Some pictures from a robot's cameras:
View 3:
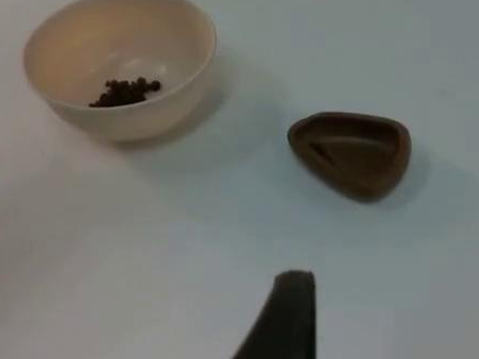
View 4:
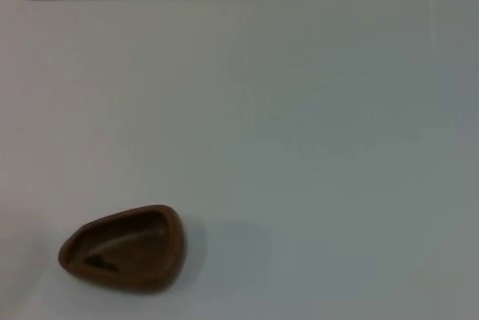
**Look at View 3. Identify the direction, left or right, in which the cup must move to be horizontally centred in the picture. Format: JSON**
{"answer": "left"}

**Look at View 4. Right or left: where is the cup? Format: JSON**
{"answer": "left"}

